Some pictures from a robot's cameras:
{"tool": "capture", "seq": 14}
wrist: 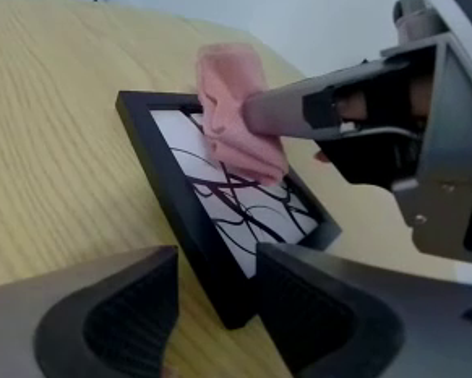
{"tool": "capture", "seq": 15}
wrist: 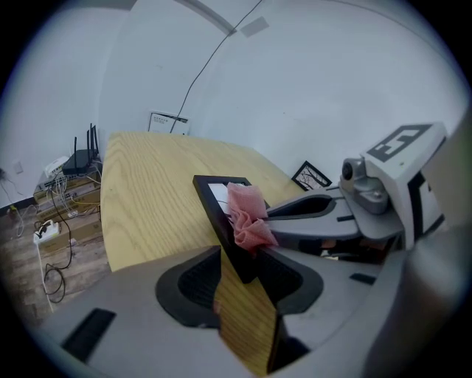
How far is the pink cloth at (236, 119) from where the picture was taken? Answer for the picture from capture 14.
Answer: It's roughly 162 millimetres from the lens.
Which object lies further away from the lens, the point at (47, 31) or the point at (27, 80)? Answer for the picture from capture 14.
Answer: The point at (47, 31) sits farther back.
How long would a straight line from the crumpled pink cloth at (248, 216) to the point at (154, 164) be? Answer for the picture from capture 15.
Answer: Straight line: 171 millimetres.
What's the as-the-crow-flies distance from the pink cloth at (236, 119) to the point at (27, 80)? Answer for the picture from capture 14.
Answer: About 151 millimetres apart.
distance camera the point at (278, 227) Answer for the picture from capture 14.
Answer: Maybe 154 millimetres.
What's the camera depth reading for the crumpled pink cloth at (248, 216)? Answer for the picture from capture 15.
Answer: Its depth is about 119 millimetres.
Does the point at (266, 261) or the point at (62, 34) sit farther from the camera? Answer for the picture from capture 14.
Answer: the point at (62, 34)
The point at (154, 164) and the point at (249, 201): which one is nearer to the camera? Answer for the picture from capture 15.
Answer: It's the point at (249, 201).
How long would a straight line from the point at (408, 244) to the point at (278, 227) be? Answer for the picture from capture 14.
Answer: Just about 206 millimetres.
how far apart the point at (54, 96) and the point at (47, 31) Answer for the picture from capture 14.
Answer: The distance is about 99 millimetres.
